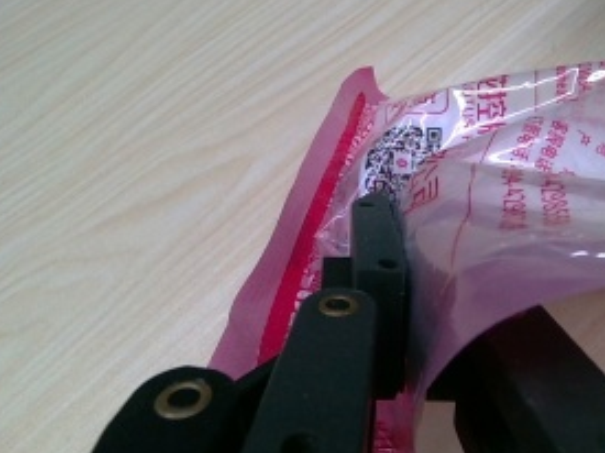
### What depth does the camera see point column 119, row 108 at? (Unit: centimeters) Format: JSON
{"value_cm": 23.8}

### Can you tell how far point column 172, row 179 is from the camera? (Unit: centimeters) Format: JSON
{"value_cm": 20.3}

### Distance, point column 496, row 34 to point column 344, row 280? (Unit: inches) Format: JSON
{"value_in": 6.2}

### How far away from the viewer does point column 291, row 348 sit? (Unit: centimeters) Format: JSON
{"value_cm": 6.6}

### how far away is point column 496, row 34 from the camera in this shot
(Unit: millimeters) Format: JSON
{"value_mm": 200}

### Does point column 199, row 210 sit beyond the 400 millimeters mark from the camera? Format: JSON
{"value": false}

